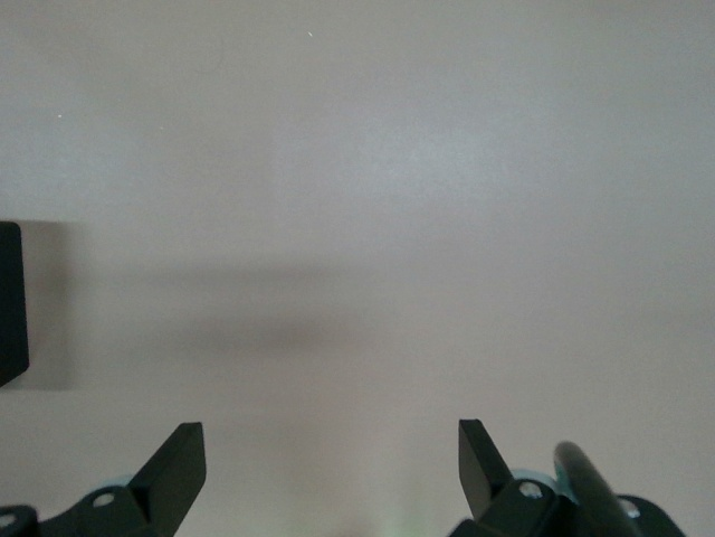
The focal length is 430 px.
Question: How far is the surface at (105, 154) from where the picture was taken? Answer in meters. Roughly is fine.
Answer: About 0.60 m.

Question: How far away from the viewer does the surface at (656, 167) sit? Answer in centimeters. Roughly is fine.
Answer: About 61 cm.

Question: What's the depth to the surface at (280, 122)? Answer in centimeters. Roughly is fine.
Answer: About 60 cm.

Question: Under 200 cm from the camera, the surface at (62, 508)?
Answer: Yes.

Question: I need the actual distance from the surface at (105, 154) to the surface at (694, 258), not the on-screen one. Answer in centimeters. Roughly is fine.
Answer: About 86 cm.

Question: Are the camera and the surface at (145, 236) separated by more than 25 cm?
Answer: Yes.

